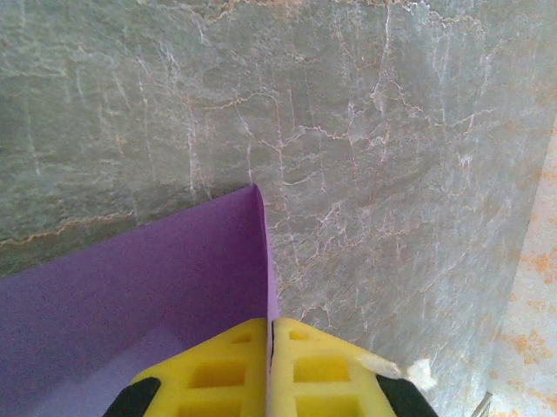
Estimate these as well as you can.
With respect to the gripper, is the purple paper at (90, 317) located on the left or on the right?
left
